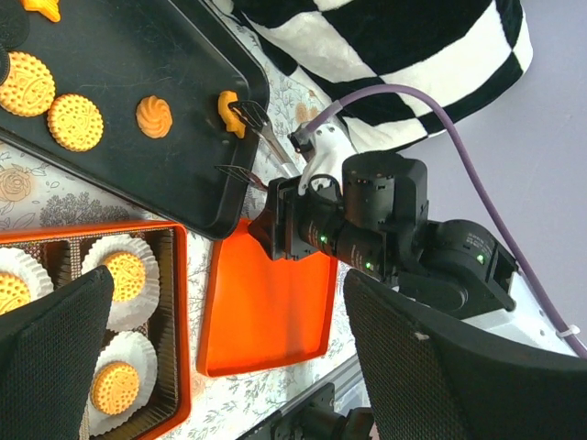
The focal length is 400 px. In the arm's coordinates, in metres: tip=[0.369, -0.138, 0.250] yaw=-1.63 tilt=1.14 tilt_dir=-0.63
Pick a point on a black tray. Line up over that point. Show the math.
Black tray: at (126, 50)
Going straight down, the gripper lands at: (3, 248)
Error right in the picture ≈ 0.113 m
Error up in the picture ≈ 0.188 m
Picture right, in the arm's axes = (cos(yaw), sin(yaw)) = (cos(-1.63), sin(-1.63)) = (-0.059, -0.998)
Picture up, in the arm's axes = (-sin(yaw), cos(yaw)) = (0.998, -0.059)
Move = error right * picture right + error up * picture up = 0.113 * (-0.059, -0.998) + 0.188 * (0.998, -0.059) = (0.181, -0.124) m
Goal = tip + move = (0.369, -0.138) + (0.181, -0.124) = (0.550, -0.262) m
Length of the move = sqrt(0.181^2 + (-0.124)^2) = 0.219 m
Lined up before the move (within 0.02 m)? 0.219 >= 0.02, so no
